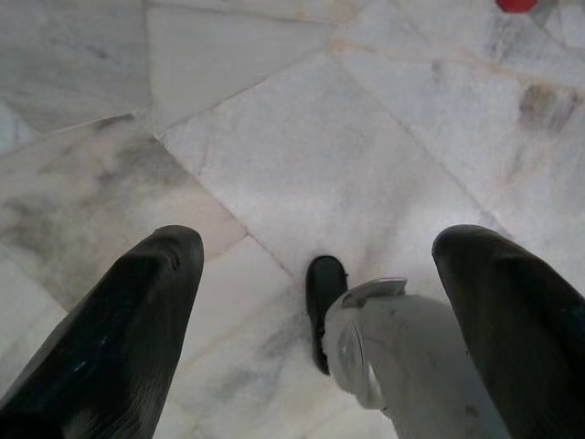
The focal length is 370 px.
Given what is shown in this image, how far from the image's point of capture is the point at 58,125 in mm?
629

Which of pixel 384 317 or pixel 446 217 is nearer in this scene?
pixel 384 317

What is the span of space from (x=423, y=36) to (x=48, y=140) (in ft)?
2.235

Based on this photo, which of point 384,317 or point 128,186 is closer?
point 384,317

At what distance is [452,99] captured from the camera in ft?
2.170

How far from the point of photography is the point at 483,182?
26.07 inches

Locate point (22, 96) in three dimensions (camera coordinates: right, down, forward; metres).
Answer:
(-0.473, -0.213, 0.631)

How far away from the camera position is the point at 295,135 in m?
0.643

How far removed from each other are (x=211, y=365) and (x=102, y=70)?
21.24 inches

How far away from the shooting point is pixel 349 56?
2.140 feet

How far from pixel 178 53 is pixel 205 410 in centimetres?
61.2

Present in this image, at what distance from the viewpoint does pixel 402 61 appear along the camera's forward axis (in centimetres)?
65.8

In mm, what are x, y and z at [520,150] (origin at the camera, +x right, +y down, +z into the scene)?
(405, -127, 667)

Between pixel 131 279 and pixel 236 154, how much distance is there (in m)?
0.589

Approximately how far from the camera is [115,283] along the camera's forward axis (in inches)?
2.61

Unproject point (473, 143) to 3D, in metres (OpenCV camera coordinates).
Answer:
(0.317, -0.139, 0.662)

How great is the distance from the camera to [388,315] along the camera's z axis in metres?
0.271

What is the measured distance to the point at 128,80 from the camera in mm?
636

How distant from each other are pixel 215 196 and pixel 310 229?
0.565 feet

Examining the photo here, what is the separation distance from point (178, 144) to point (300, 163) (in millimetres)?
211

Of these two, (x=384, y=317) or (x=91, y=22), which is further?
(x=91, y=22)
